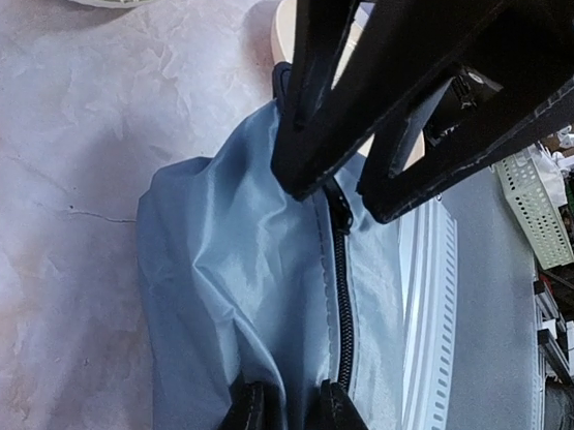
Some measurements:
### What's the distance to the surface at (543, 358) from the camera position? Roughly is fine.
57 cm

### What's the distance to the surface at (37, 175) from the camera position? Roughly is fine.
14 cm

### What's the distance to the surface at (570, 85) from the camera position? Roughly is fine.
6 cm

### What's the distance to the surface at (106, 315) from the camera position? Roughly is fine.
14 cm

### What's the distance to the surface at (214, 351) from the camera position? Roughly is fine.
9 cm

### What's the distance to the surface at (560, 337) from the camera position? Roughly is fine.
69 cm

